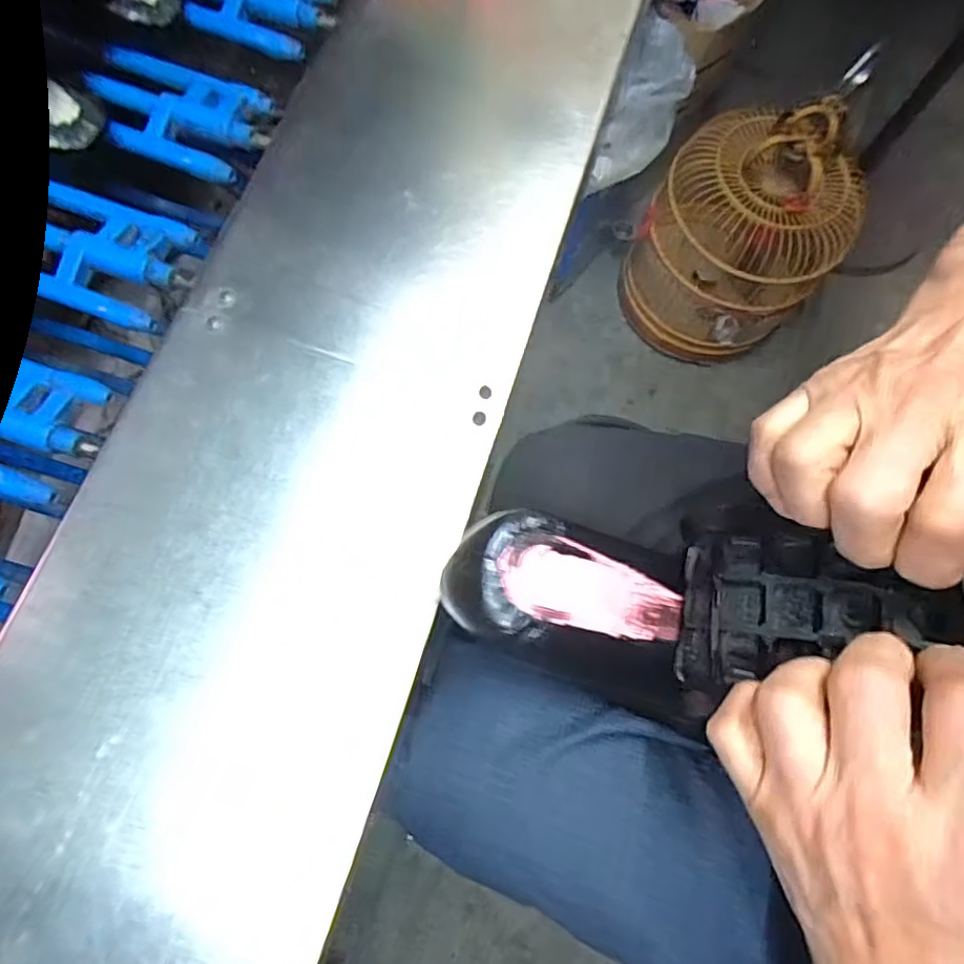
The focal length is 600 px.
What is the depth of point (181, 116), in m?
0.479
